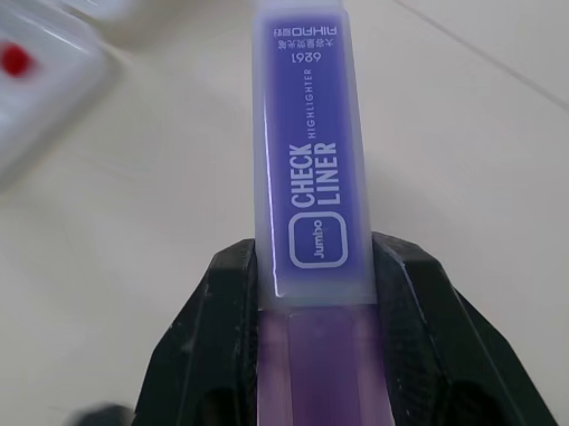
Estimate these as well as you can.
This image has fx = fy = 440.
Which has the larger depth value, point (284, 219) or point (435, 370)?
point (284, 219)
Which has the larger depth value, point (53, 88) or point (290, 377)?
point (53, 88)
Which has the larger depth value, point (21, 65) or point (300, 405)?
point (21, 65)
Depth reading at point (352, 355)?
about 3.3 in
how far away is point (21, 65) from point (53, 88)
about 0.8 in
